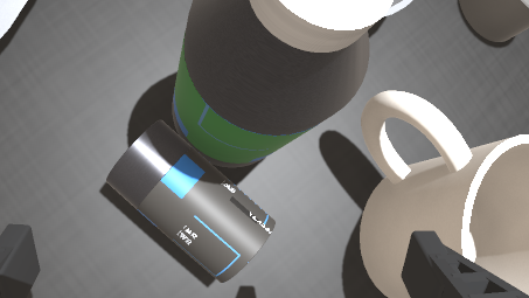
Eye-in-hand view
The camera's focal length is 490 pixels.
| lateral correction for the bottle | right |
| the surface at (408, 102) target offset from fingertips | 64 millimetres to the right; 15 millimetres up; 68 millimetres forward |
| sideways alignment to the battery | 11 millimetres to the left |
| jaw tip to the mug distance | 162 millimetres |
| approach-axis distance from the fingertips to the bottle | 15 millimetres |
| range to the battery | 178 millimetres |
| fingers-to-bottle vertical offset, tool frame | 45 millimetres up |
